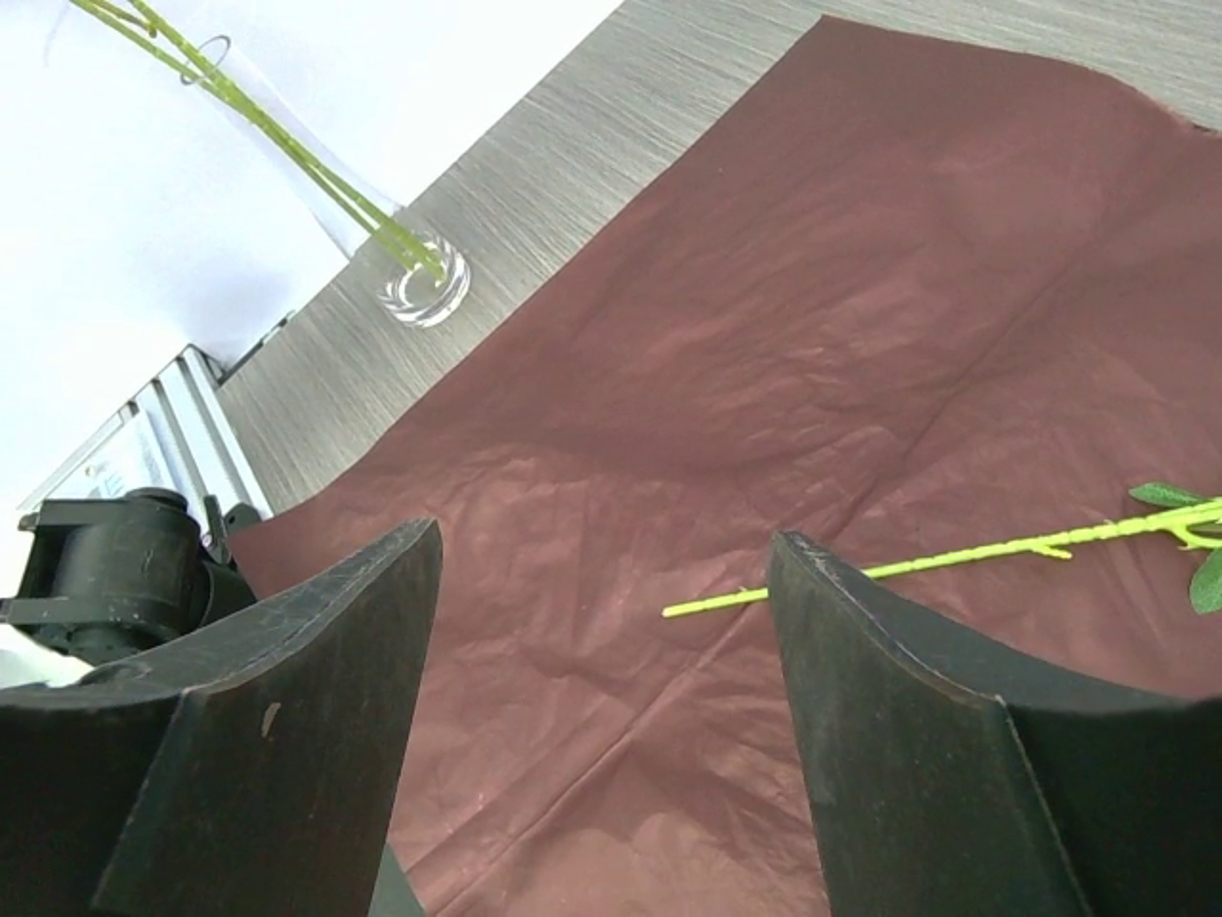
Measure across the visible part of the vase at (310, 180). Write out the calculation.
Real size ≈ 18.7 cm
Endpoints: (230, 106), (451, 311)
Apparent size = sqrt((451 - 230)^2 + (311 - 106)^2) = 301 px
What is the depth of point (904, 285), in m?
0.41
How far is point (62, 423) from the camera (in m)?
0.65
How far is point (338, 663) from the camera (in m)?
0.10
